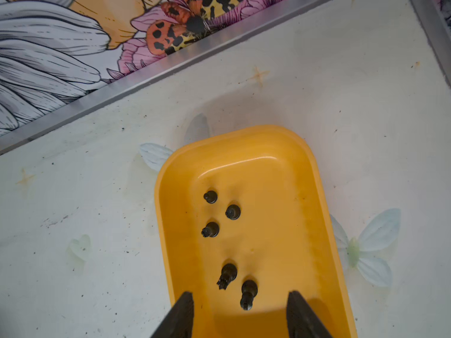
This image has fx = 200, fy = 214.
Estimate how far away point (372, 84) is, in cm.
24.7
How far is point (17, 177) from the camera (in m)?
0.31
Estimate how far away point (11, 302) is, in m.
0.29
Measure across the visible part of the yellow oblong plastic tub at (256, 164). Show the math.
True size ≈ 16.2 cm
Edge pixels: (166, 274), (333, 235)
Apparent size = √((333 - 166)² + (274 - 235)²) = 171 px
